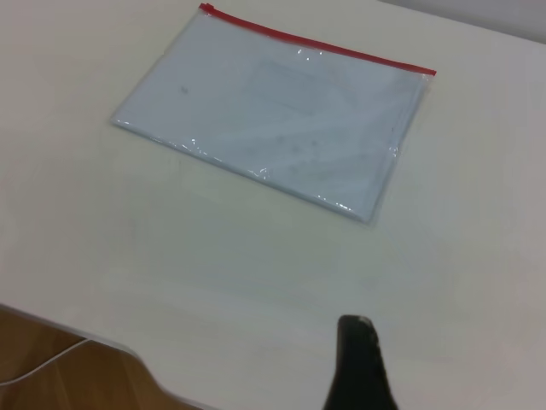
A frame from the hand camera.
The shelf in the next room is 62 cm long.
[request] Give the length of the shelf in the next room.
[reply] 62 cm
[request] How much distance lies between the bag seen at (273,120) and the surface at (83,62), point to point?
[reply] Best guess: 24.7 centimeters.
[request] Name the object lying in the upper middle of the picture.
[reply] It is a clear plastic pouch with a red strip along its top edge.
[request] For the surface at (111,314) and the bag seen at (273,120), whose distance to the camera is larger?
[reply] Looks like the bag seen at (273,120).
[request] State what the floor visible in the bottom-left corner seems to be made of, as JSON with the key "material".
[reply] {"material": "wood"}
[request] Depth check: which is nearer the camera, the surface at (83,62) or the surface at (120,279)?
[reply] The surface at (120,279), it seems.
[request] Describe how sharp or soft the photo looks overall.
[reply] The photo looks slightly soft, with little fine detail.
